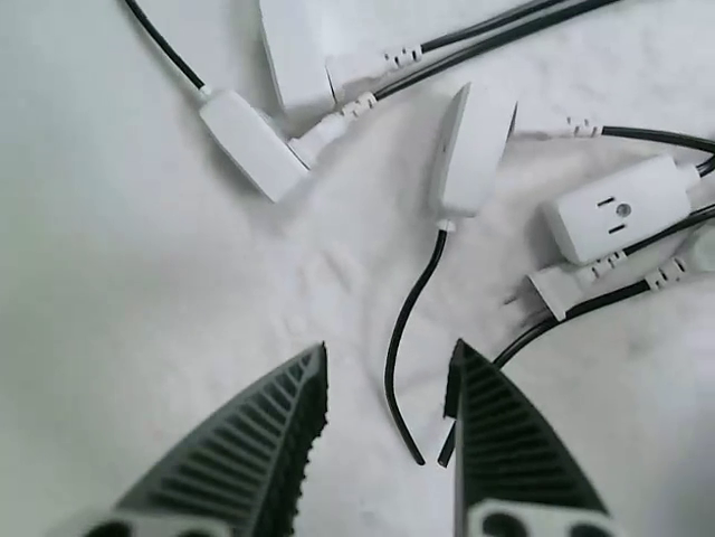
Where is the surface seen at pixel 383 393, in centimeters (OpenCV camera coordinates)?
(1.2, 6.1, 24.8)

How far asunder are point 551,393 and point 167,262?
194 mm

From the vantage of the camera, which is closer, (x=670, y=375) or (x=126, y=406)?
(x=670, y=375)

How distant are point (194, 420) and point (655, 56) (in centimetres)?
26.8

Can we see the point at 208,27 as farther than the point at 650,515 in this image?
No

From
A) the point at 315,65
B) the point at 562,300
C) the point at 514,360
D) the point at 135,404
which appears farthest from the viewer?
the point at 135,404

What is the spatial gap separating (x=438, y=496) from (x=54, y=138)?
0.255 m

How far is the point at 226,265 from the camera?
0.791 feet

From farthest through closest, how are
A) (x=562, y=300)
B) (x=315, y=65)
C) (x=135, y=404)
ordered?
(x=135, y=404)
(x=562, y=300)
(x=315, y=65)

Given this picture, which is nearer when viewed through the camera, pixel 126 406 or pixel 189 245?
pixel 189 245

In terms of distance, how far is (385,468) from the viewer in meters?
0.257

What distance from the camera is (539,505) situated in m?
0.080

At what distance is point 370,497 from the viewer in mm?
262

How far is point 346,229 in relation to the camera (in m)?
0.232

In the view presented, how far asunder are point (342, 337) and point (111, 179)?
0.132m

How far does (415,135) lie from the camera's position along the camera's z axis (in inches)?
8.65

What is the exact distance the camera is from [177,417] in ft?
0.860

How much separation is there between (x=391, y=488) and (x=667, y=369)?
5.65 inches

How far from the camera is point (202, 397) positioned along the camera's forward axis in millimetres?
258

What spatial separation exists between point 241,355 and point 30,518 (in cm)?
16.7

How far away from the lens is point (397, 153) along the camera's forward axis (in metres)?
0.222

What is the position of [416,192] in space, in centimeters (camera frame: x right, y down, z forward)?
(2.6, -3.4, 22.5)

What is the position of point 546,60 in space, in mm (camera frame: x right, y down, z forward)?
(77, -85, 208)
